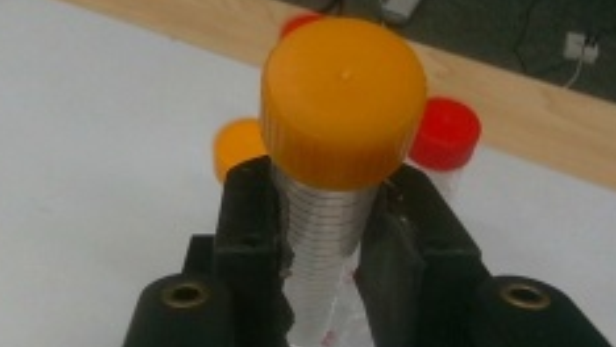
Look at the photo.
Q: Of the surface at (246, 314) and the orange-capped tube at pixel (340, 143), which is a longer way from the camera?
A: the surface at (246, 314)
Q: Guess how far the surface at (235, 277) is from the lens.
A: around 7.5 cm
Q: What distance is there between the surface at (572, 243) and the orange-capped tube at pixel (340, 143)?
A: around 27.6 cm
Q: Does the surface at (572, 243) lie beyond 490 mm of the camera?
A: no
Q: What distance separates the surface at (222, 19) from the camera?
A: around 42.3 cm
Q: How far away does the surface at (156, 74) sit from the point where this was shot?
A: around 35.1 cm
